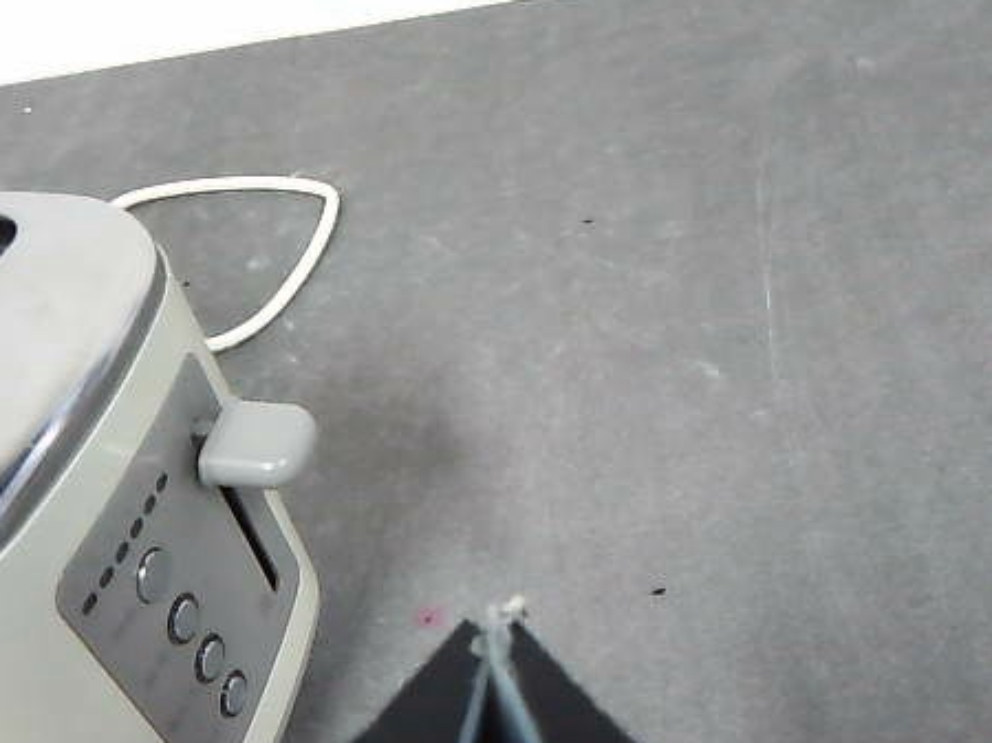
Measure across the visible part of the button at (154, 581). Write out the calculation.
Actual size ≈ 1.5 cm
Edge pixels: (154, 547), (154, 602)
Size in pixels = 602 - 547 = 55 px
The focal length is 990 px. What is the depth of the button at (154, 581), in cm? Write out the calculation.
Depth = focal length * actual size / size in pixels = 990 * 1.5 / 55 = 27.0 cm
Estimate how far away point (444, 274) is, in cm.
52.5
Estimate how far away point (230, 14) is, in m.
0.723
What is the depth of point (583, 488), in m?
0.416
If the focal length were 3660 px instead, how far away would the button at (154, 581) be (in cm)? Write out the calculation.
Depth = focal length * actual size / size in pixels = 3660 * 1.5 / 55 = 99.8 cm
